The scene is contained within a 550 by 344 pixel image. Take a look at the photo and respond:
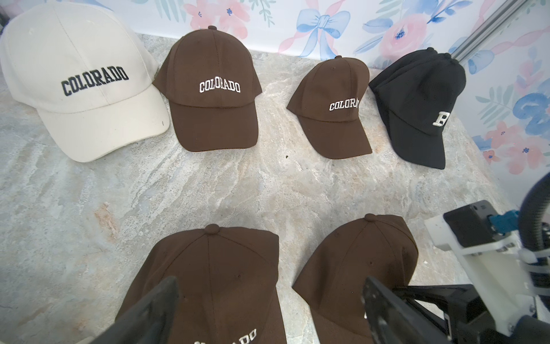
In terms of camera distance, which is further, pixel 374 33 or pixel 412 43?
pixel 412 43

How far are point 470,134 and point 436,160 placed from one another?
12.86 inches

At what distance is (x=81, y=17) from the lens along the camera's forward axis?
0.876 feet

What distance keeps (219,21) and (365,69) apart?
355 millimetres

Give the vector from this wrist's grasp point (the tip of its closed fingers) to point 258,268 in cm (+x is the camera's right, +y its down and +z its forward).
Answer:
(-1.4, 4.4, 11.1)

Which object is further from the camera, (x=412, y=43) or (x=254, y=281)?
(x=412, y=43)

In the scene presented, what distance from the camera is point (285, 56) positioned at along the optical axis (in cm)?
52.3

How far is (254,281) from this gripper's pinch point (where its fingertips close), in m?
0.121

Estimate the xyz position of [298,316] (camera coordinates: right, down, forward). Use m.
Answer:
(0.040, 0.192, 0.279)

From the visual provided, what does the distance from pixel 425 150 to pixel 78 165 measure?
0.686 meters

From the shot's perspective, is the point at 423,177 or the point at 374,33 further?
the point at 374,33

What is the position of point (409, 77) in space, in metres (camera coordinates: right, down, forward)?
(0.339, -0.223, 0.470)

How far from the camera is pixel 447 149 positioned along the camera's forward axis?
0.531m

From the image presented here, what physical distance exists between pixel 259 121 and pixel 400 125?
35.2cm

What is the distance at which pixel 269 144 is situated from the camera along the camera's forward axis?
38.9 centimetres

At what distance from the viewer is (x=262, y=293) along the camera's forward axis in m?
0.210

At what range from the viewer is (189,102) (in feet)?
1.133

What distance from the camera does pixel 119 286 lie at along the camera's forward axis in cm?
24.4

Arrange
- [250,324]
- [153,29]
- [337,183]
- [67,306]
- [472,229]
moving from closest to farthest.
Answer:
[472,229]
[250,324]
[67,306]
[337,183]
[153,29]

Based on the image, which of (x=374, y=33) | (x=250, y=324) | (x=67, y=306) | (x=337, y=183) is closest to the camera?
(x=250, y=324)

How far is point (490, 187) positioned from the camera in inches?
20.08

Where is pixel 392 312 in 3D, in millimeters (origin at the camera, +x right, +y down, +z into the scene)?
(46, 48, 72)

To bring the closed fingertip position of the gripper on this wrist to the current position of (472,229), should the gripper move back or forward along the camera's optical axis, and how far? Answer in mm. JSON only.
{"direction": "forward", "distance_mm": 72}

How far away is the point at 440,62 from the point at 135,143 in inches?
25.93

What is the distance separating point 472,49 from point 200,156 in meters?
0.881

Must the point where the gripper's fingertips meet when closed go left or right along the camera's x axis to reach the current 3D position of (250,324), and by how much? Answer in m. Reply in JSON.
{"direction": "left", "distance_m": 0.022}

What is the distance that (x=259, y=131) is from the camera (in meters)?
0.398
